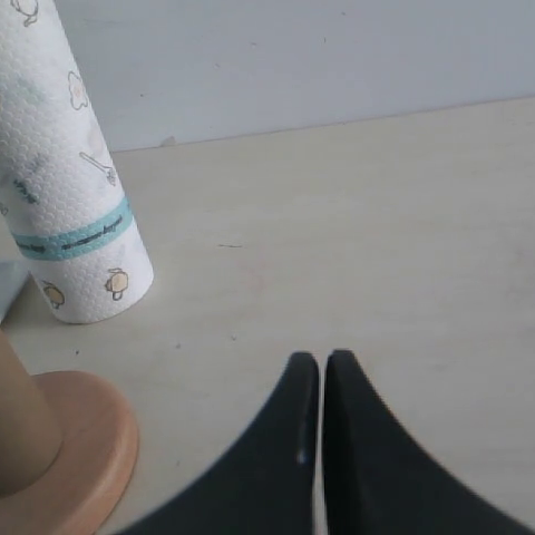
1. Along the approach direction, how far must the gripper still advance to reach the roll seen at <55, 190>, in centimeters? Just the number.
26
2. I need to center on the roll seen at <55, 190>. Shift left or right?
left
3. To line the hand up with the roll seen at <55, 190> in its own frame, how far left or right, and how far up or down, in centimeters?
18 left, then 2 down
